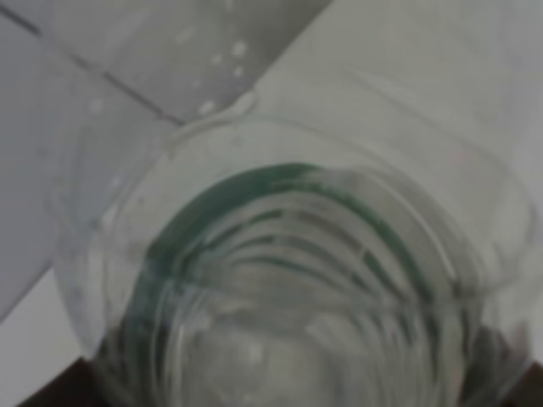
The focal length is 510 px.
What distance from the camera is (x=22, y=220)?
1.240ft

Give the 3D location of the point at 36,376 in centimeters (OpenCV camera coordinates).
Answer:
(-18.1, 12.9, 39.2)

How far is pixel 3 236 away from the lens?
0.39 metres

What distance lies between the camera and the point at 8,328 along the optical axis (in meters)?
0.44

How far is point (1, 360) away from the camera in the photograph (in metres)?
0.42

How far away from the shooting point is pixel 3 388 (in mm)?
409

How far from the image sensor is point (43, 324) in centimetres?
40.4

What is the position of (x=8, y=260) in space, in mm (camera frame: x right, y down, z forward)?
(-204, 41, 395)

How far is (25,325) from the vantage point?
42.2 centimetres

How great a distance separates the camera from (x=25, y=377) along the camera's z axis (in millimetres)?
399

